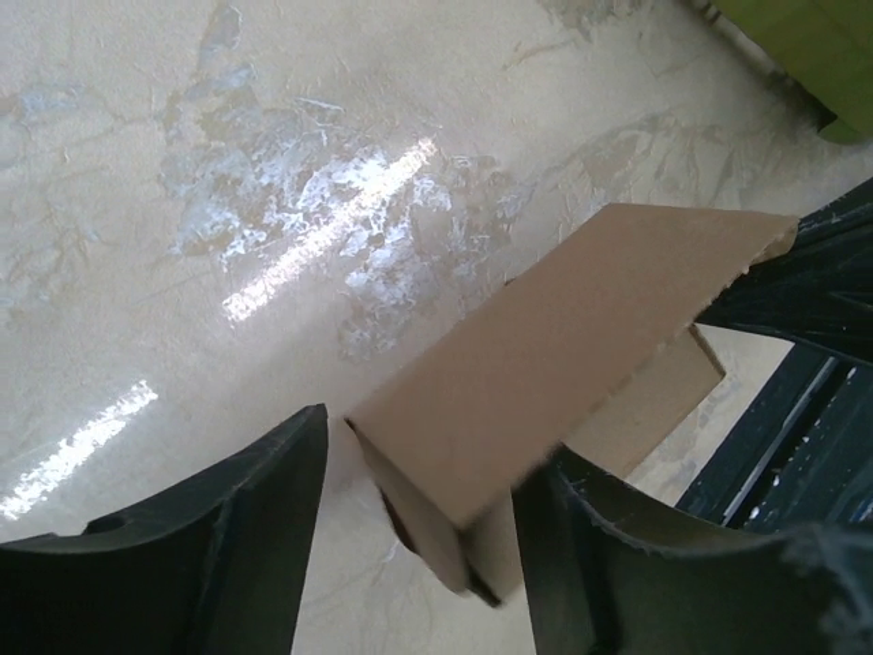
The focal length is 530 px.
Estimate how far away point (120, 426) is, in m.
0.215
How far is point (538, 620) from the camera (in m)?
0.105
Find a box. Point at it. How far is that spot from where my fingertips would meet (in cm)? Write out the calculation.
Where the fingertips would meet: pixel (415, 420), depth ≈ 14.8 cm
Box: pixel (587, 355), depth ≈ 12.6 cm
Ahead = object depth - fingertip depth = 12.6 - 14.8 = -2.2 cm
Right of the fingertips ≈ 4.2 cm
Down from the fingertips ≈ -1.9 cm
Straight-line distance = √(ahead² + right² + down²) = √((-2.2)² + 4.2² + (-1.9)²) = 5.1 cm
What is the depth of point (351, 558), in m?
0.239
